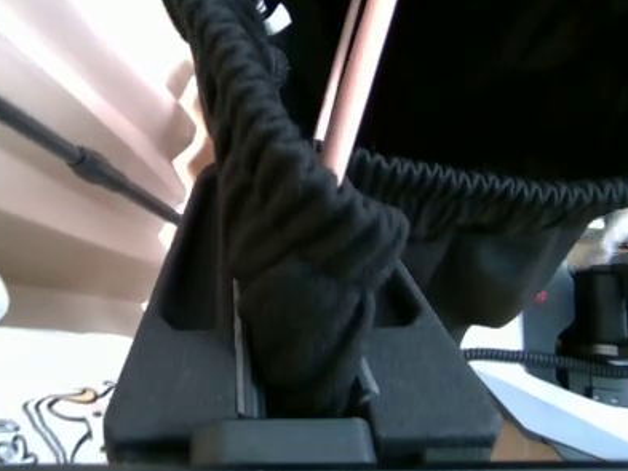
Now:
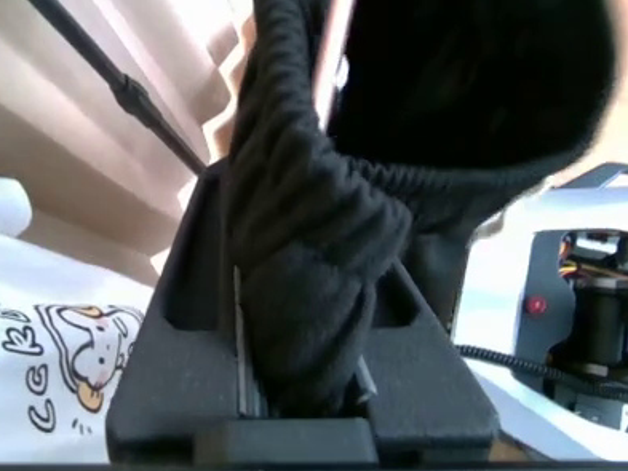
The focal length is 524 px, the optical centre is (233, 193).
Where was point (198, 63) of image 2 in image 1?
[159, 103]
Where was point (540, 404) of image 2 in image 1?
[554, 394]
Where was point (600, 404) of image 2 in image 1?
[615, 385]
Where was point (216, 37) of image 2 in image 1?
[173, 73]
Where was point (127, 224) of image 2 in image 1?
[110, 278]
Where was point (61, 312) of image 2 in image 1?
[52, 405]
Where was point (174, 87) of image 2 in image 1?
[140, 131]
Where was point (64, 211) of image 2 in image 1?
[44, 280]
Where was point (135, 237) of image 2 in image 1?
[120, 288]
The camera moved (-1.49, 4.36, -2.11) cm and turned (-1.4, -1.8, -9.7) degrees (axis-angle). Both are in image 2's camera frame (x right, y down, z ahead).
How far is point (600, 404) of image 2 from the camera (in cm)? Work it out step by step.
Match in image 1: (615, 385)
Lens distortion: small
Corrected for the turn = (615, 385) rotated by (1.4, 1.8, 9.7) degrees = (599, 438)
Disparity in y = 438 - 404 = 34 px
Pixels from centre = 438 - 193 = 245 px
Depth = (focal length * move down - pixels from centre * move ahead) / disparity = (524 * 4.36 - 245 * (-2.11)) / 34 = (2284.64 - (-516.95)) / 34 = 2801.59 / 34 = 82.4 cm
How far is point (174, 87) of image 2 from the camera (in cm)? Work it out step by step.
Match in image 1: (140, 131)
Lens distortion: small
Corrected for the turn = (140, 131) rotated by (1.4, 1.8, 9.7) degrees = (169, 105)
Disparity in y = 105 - 87 = 18 px
Pixels from centre = 105 - 193 = -88 px
Depth = (focal length * move down - pixels from centre * move ahead) / disparity = (524 * 4.36 - (-88) * (-2.11)) / 18 = (2284.64 - 185.68) / 18 = 2098.96 / 18 = 116.6 cm
